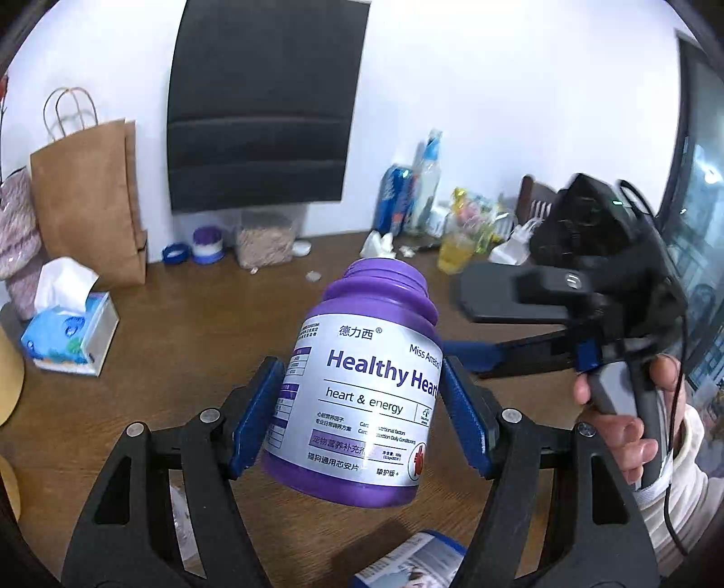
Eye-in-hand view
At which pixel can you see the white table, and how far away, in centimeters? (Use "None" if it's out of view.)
None

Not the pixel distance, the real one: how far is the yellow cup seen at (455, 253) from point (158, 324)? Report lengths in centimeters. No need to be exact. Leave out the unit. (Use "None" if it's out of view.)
53

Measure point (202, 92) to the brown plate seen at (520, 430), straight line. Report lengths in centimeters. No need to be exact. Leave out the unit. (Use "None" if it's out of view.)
None

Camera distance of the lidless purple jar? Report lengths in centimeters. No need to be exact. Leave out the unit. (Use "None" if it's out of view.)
8

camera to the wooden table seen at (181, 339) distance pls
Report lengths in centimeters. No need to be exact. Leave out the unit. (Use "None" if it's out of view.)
29

